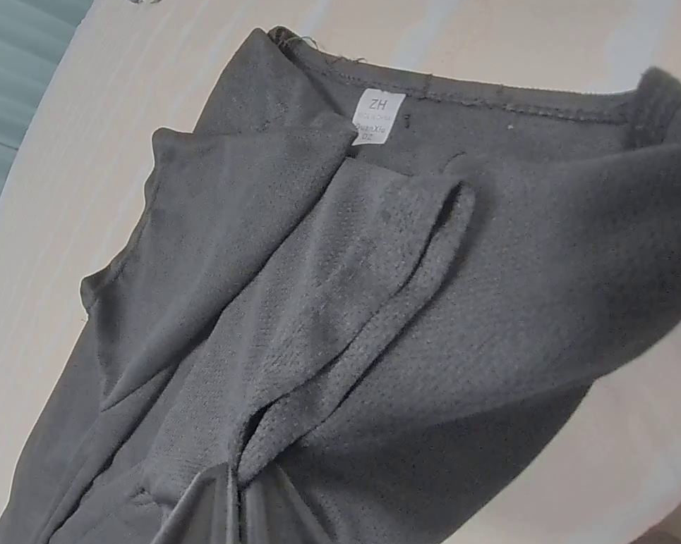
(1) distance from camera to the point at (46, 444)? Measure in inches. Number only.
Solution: 8.3
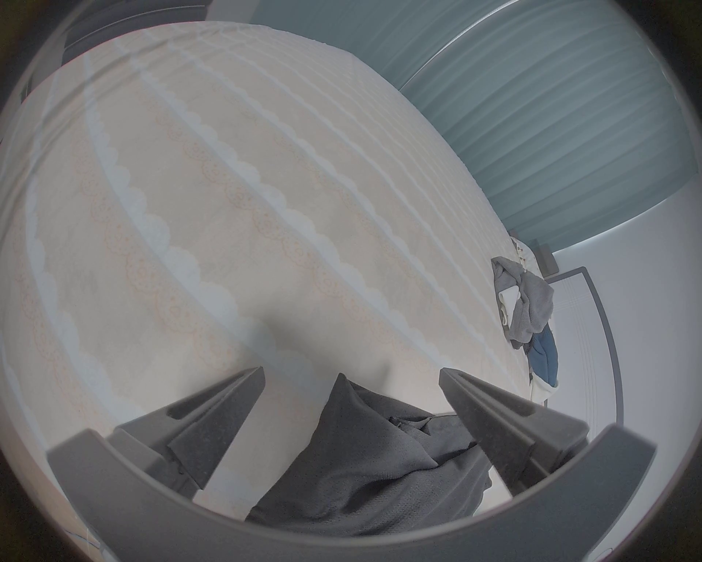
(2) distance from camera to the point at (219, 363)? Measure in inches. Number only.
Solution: 3.2
